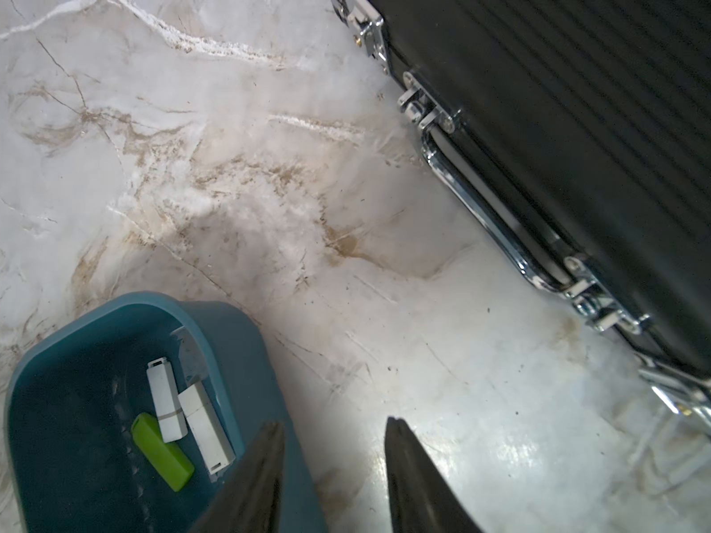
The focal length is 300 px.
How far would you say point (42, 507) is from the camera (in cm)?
16.8

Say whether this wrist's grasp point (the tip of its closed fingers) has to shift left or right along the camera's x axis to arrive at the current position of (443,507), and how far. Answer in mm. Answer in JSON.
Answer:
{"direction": "right", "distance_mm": 23}

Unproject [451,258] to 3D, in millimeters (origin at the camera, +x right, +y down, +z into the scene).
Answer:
(53, -4, 173)

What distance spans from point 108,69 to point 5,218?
17.3 cm

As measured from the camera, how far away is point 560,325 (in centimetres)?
16.0

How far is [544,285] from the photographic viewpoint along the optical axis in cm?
15.0

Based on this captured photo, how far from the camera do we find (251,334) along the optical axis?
0.597 feet

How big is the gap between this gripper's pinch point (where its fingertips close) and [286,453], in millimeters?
94

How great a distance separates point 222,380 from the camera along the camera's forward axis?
0.433ft

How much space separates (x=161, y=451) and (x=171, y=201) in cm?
17.1

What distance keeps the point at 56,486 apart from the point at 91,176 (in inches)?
8.37

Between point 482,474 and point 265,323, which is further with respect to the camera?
point 265,323

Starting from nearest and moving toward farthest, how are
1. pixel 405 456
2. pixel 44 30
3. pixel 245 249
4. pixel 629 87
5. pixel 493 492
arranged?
pixel 405 456 → pixel 629 87 → pixel 493 492 → pixel 245 249 → pixel 44 30

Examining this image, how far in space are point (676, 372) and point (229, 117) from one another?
262 millimetres

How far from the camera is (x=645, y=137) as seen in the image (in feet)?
0.33

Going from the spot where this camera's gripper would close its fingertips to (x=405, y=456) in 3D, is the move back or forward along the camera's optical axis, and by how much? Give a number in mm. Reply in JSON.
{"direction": "back", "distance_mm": 18}

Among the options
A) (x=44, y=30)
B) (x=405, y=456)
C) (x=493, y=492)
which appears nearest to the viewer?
(x=405, y=456)

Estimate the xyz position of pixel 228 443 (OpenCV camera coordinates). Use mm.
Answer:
(-88, 114, 200)

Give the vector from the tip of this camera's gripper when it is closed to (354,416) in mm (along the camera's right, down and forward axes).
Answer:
(5, 36, 89)

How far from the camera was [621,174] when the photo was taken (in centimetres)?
10.2

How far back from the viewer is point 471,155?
5.65 inches

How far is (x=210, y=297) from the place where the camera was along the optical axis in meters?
0.21

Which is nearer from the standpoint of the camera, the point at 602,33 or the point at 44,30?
the point at 602,33

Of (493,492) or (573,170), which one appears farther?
(493,492)

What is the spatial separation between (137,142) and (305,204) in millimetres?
155

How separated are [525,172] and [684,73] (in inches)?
1.85

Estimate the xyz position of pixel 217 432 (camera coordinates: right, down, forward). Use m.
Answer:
(-0.094, 0.105, 0.197)
